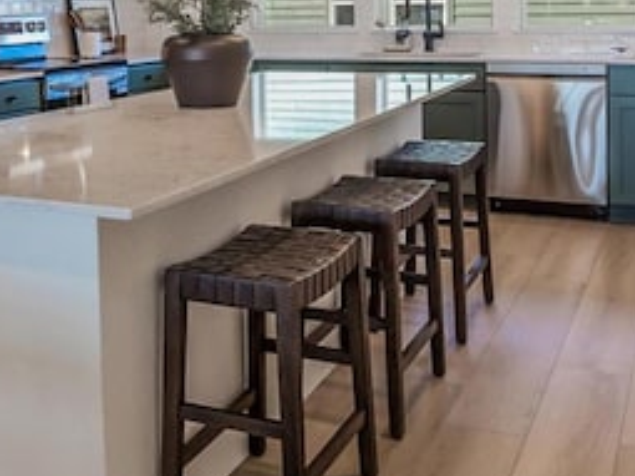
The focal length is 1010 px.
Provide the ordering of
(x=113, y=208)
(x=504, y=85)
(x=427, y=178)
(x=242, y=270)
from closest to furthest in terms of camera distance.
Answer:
1. (x=113, y=208)
2. (x=242, y=270)
3. (x=427, y=178)
4. (x=504, y=85)

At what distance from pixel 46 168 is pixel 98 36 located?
4.31 metres

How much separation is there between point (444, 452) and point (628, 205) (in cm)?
321

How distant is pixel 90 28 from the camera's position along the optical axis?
6412 millimetres

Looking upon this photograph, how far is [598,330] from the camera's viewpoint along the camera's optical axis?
13.0 ft

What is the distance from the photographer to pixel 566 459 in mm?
2875

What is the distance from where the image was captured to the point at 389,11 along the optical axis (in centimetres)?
663

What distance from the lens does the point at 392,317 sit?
117 inches

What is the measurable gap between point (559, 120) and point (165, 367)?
4.03m

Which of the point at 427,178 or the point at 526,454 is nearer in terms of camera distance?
the point at 526,454

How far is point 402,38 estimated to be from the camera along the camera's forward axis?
6.47 metres

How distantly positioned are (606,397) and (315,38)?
4.02m

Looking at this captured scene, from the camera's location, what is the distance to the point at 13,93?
496cm

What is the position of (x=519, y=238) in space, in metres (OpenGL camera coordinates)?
(1.03, 0.01, -5.43)

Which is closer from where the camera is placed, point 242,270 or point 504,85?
point 242,270

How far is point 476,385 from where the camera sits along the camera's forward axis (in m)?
3.40

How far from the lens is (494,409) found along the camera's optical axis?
320 cm

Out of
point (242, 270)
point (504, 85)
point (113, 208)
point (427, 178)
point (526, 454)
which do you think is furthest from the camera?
point (504, 85)

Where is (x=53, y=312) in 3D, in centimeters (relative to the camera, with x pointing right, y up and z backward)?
(-57, -16, -216)

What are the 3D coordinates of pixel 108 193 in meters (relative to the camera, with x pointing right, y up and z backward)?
(-0.40, 0.09, -1.90)

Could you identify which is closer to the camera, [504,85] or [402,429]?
[402,429]

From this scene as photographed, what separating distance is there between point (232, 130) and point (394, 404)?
2.94ft

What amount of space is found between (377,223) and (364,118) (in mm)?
309
